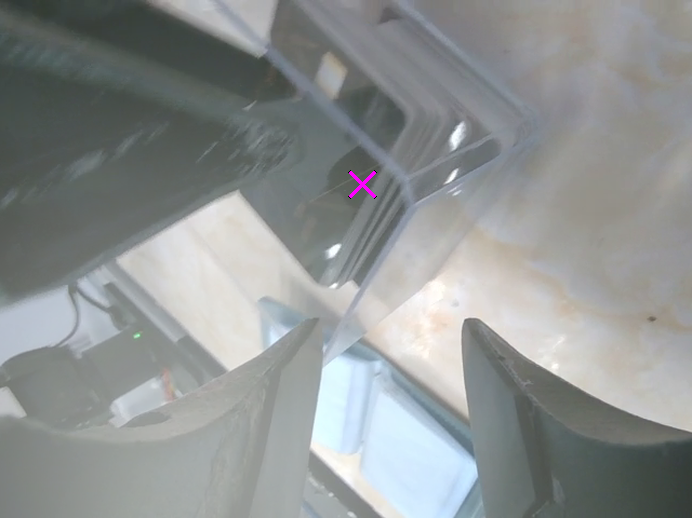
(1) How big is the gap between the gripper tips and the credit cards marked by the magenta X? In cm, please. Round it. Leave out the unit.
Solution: 5
